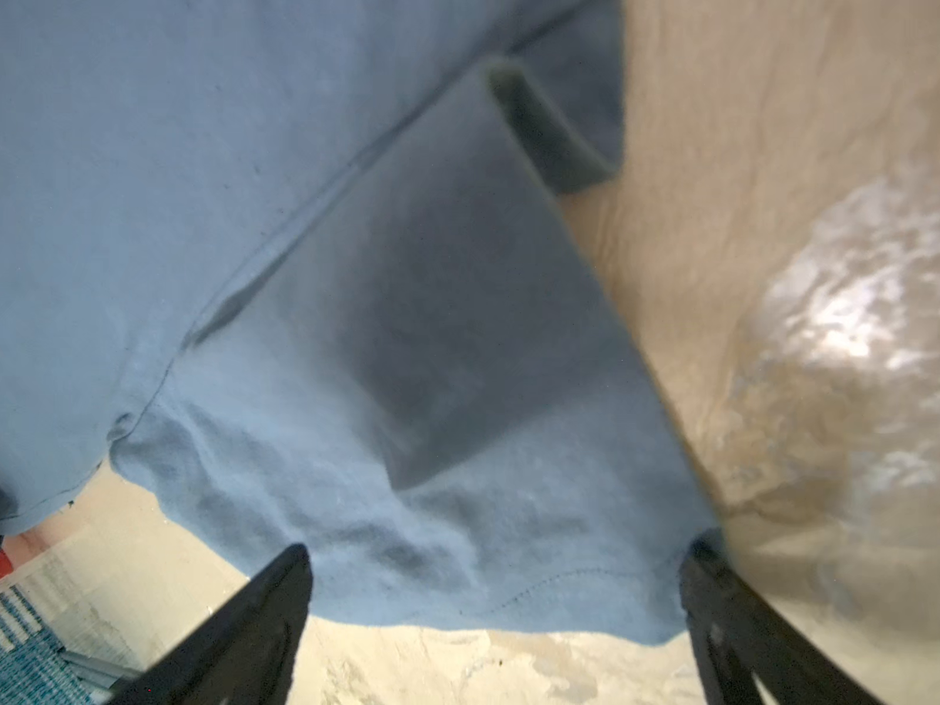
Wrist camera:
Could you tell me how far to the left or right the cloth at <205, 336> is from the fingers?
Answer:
left 9.1 cm
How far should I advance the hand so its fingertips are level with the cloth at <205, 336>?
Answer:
5.3 cm
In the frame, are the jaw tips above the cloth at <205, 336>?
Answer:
no
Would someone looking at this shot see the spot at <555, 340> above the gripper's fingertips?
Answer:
yes
